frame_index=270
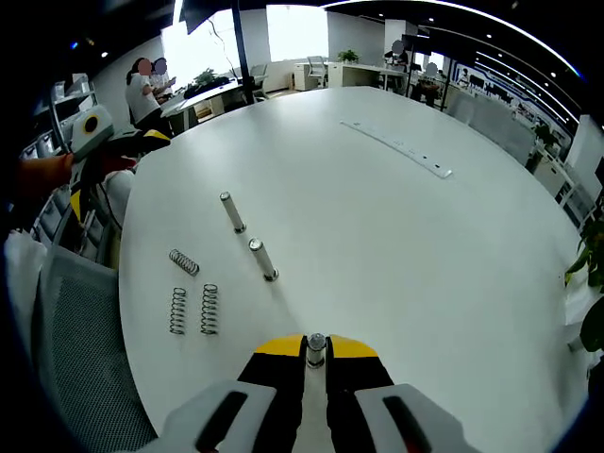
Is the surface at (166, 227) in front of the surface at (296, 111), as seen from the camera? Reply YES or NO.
YES
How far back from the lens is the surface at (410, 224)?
roughly 0.245 m
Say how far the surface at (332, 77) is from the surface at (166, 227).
roughly 4.235 m
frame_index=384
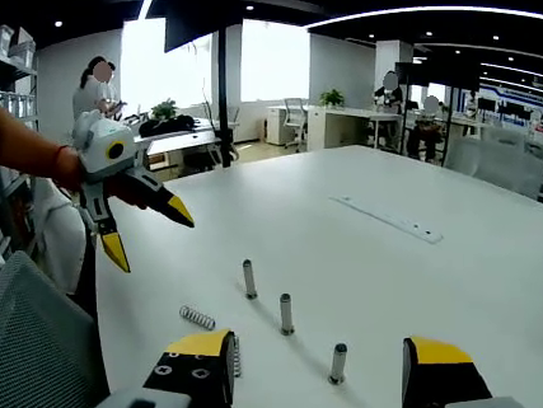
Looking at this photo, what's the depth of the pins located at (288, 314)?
roughly 0.288 m
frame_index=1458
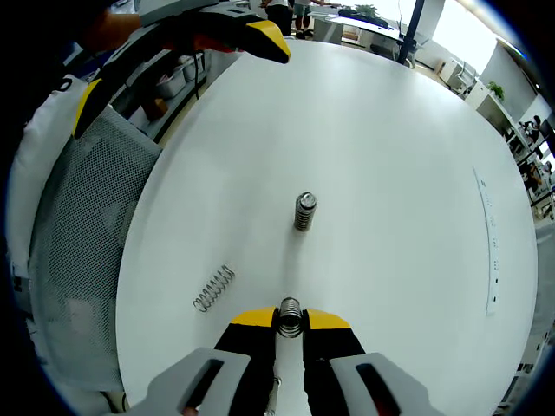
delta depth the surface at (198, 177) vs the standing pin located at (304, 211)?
roughly 0.070 m
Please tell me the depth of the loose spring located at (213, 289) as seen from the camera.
roughly 0.164 m
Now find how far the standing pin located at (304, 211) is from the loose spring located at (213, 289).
roughly 0.116 m
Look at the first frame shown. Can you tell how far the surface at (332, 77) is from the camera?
roughly 2.943 m
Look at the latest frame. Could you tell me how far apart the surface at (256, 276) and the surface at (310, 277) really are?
roughly 0.051 m
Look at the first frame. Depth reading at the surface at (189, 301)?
roughly 0.191 m
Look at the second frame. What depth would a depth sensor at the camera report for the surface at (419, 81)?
roughly 3.027 m
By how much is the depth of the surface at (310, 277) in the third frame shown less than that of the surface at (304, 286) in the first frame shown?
0.034 m
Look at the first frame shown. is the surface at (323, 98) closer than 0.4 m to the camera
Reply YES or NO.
NO
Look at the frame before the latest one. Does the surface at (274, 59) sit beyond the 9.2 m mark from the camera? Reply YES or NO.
NO
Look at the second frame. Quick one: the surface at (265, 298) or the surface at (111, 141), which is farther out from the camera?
the surface at (265, 298)
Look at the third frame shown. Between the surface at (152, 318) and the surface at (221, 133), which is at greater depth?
the surface at (221, 133)
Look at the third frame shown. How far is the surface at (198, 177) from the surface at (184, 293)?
roughly 0.136 m
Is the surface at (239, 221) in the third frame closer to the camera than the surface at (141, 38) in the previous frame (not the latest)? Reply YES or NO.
YES
